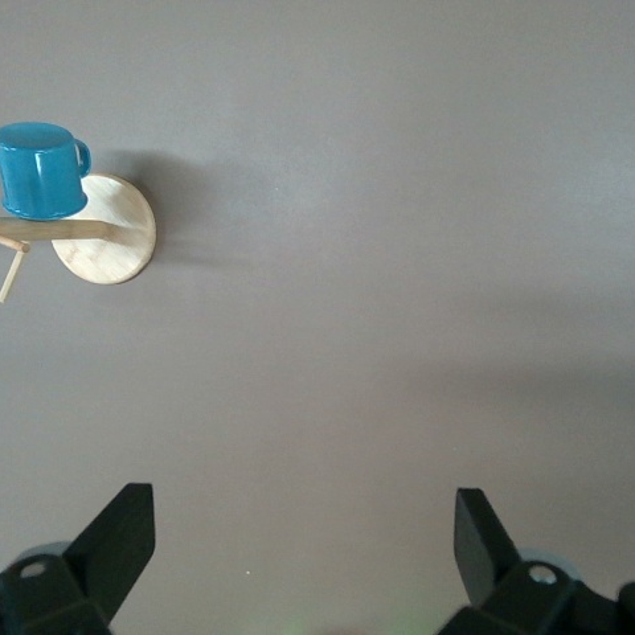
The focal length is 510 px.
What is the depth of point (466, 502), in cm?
14.2
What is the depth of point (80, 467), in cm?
68.2
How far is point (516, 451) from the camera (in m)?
0.622
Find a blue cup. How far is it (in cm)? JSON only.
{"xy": [44, 164], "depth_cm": 45.3}
